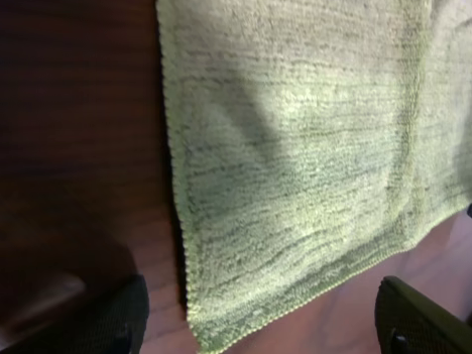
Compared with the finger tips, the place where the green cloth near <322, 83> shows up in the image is higher.
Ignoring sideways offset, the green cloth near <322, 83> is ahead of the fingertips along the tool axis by 3.0 in.
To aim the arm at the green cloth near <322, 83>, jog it 1.1 in to the right and 1.8 in up.
